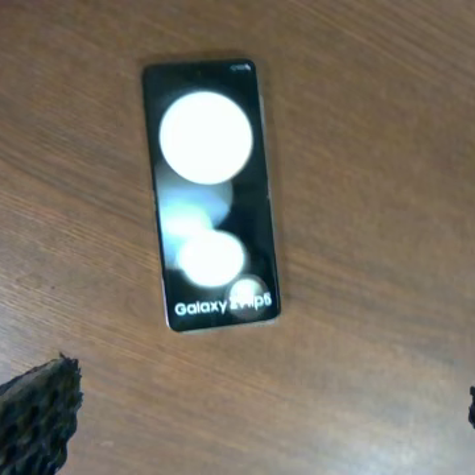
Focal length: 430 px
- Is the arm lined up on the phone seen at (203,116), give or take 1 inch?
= no
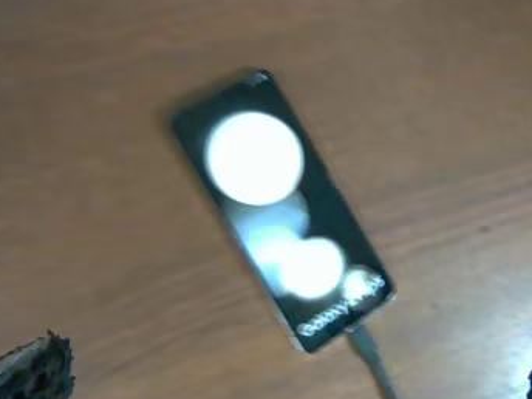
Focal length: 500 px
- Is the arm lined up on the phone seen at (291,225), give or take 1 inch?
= no
